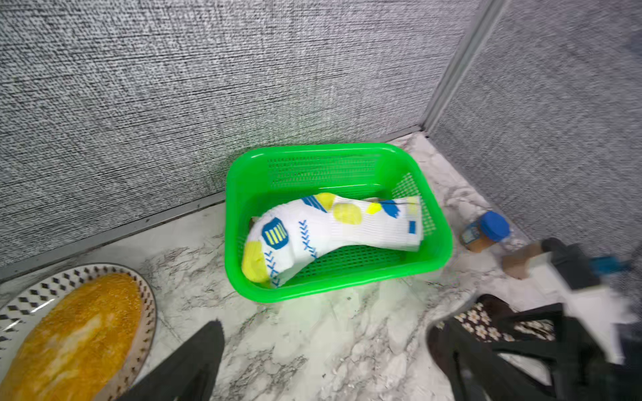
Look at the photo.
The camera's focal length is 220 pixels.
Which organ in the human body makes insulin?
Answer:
The pancreas
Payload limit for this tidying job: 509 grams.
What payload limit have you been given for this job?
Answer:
509 grams
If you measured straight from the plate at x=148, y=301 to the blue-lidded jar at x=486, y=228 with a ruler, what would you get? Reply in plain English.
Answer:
The estimated distance from the blue-lidded jar at x=486, y=228 to the plate at x=148, y=301 is 59.3 cm.
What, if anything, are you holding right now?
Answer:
Nothing
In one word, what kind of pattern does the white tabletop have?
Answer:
Marbled
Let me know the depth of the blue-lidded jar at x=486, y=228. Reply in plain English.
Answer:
Measured from the camera, the blue-lidded jar at x=486, y=228 is 44.6 cm away.
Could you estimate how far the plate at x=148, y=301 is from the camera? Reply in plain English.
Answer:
The depth of the plate at x=148, y=301 is 32.5 cm.
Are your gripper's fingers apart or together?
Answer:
Apart; it is open
